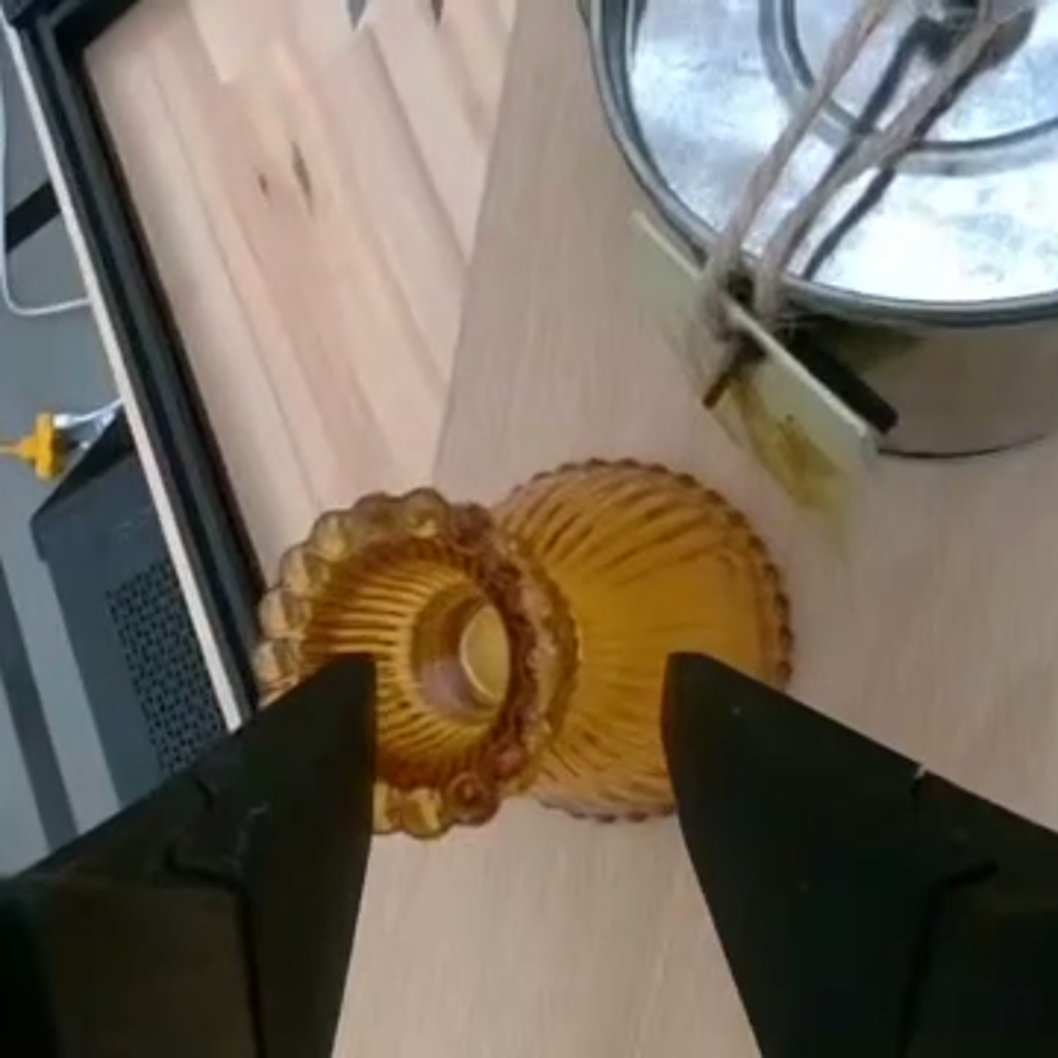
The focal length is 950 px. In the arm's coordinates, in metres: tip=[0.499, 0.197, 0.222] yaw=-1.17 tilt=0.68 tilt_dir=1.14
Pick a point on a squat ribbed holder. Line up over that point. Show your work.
Squat ribbed holder: at (527, 645)
Spot straight below the gripper: (527, 704)
Gap right in the picture ~ 0.000 m
Gap up in the picture ~ 0.006 m
Picture right, in the arm's axes = (cos(yaw), sin(yaw)) = (cos(-1.17), sin(-1.17)) = (0.390, -0.921)
Picture up, in the arm's axes = (-sin(yaw), cos(yaw)) = (0.921, 0.390)
Move = gap right * picture right + gap up * picture up = 0.000 * (0.390, -0.921) + 0.006 * (0.921, 0.390) = (0.006, 0.002) m
Target = tip + move = (0.499, 0.197) + (0.006, 0.002) = (0.505, 0.199) m
Length of the move = sqrt(0.006**2 + 0.002**2) = 0.006 m
Already lined up (within 0.02 m)? 0.006 < 0.02, so yes
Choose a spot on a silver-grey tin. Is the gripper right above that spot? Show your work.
Silver-grey tin: at (933, 177)
Spot straight below the gripper: (527, 704)
Gap right in the picture ~ 0.045 m
Gap up in the picture ~ 0.050 m
Picture right, in the arm's axes = (cos(yaw), sin(yaw)) = (cos(-1.17), sin(-1.17)) = (0.390, -0.921)
Picture up, in the arm's axes = (-sin(yaw), cos(yaw)) = (0.921, 0.390)
Move = gap right * picture right + gap up * picture up = 0.045 * (0.390, -0.921) + 0.050 * (0.921, 0.390) = (0.064, -0.022) m
Target = tip + move = (0.499, 0.197) + (0.064, -0.022) = (0.563, 0.175) m
Length of the move = sqrt(0.064**2 + (-0.022)**2) = 0.068 m
Lined up (within 0.02 m)? 0.068 >= 0.02, so no
